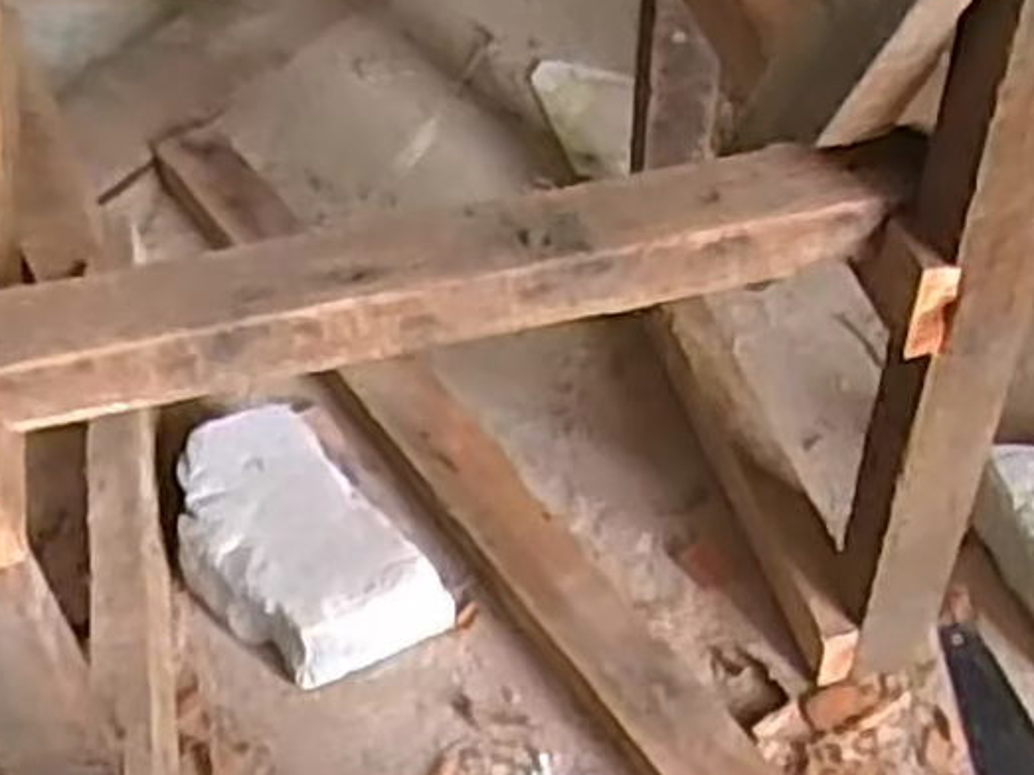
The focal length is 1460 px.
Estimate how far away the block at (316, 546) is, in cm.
100.2
